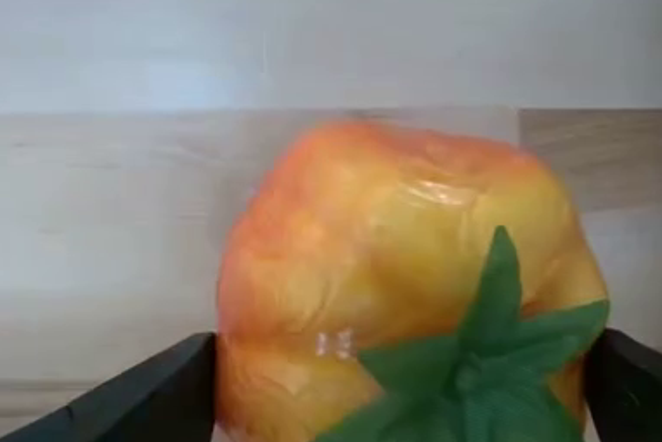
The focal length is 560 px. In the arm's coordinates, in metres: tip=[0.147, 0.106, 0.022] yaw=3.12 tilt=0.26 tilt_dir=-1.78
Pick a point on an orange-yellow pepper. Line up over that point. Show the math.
Orange-yellow pepper: pixel (394, 323)
Where the gripper would land: (404, 358)
Error right in the picture ≈ -0.003 m
Error up in the picture ≈ 0.010 m
Picture right, in the arm's axes = (cos(yaw), sin(yaw)) = (cos(3.12), sin(3.12)) = (-1.000, 0.022)
Picture up, in the arm's axes = (-sin(yaw), cos(yaw)) = (-0.022, -1.000)
Move = error right × picture right + error up × picture up = -0.003 × (-1.000, 0.022) + 0.010 × (-0.022, -1.000) = (0.003, -0.010) m
New position = tip + move = (0.147, 0.106) + (0.003, -0.010) = (0.150, 0.096) m
Length of the move = √(0.003² + (-0.010)²) = 0.010 m
Lined up before the move (within 0.02 m)? 0.010 < 0.02, so yes
